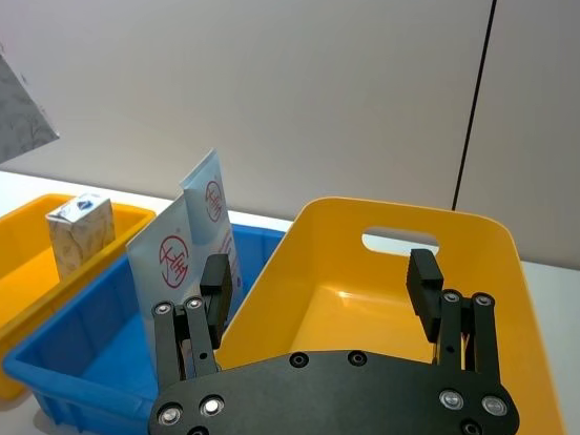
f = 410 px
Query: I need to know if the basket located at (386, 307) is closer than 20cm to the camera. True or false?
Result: False
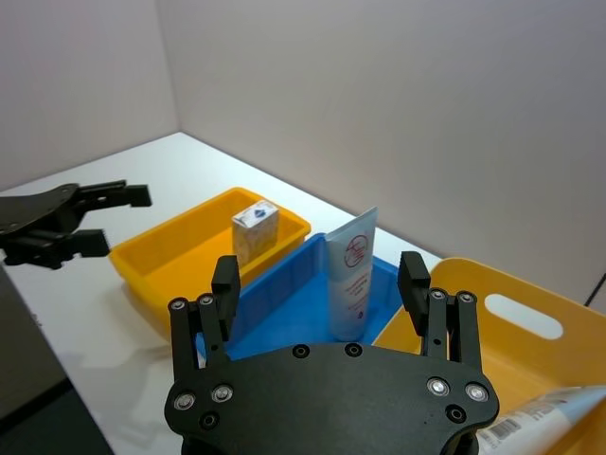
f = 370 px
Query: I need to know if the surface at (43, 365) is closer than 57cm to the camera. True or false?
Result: False
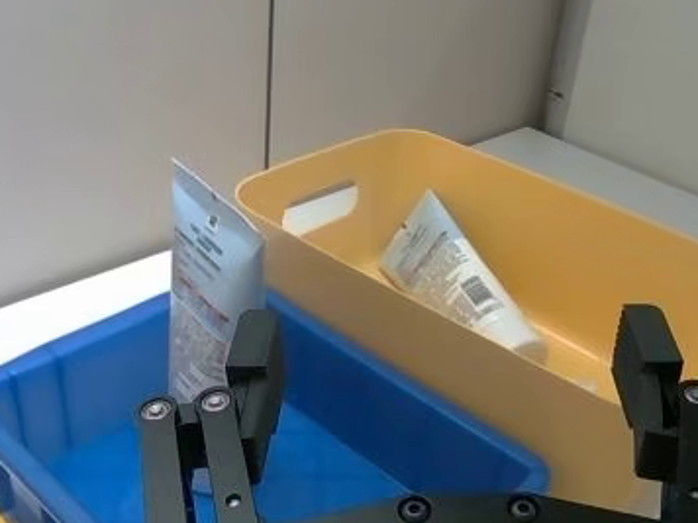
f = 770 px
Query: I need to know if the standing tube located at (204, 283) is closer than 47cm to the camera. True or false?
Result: True
